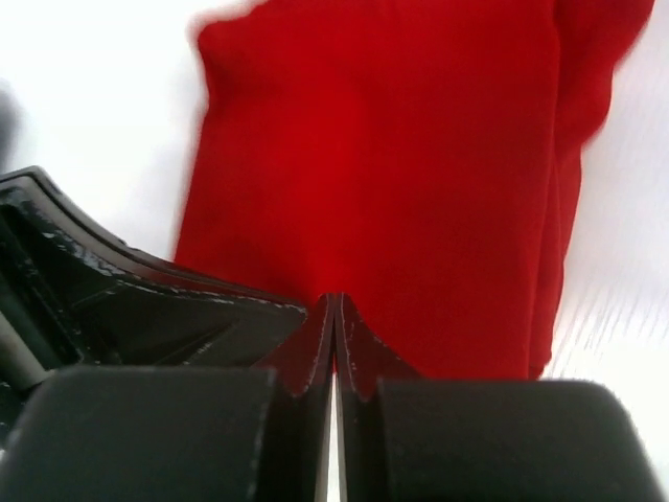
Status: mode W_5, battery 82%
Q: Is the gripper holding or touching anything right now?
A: Yes, its fingertips appear to be pinching or touching a bit of the red fabric.
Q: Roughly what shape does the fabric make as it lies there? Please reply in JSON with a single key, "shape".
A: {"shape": "roughly rectangular"}
Q: Can you measure the cloth near <355, 220> to the point at <254, 36>? (in meters)
A: 0.123 metres.
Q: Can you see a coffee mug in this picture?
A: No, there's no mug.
Q: What depth would a depth sensor at the camera report for the cloth near <355, 220>? (in meters)
A: 0.215 metres.
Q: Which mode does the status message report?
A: W_5
